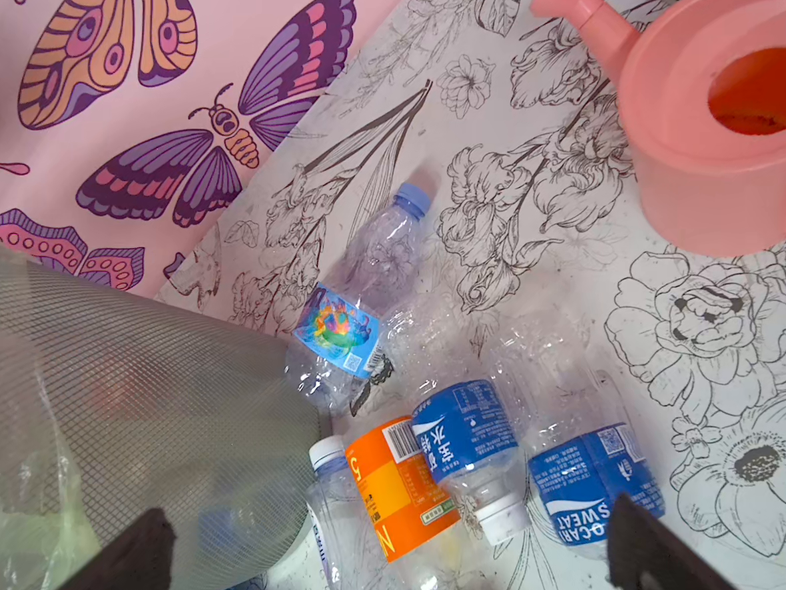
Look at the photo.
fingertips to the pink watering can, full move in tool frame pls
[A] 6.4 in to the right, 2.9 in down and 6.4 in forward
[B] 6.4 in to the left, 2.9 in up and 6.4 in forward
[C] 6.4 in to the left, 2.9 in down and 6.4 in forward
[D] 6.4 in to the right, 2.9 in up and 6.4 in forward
D
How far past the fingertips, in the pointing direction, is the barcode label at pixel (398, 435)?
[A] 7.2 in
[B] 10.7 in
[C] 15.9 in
A
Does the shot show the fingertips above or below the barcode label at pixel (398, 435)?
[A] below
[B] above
A
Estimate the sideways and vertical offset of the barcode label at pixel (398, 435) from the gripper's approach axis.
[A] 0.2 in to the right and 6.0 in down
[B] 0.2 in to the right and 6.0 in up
A
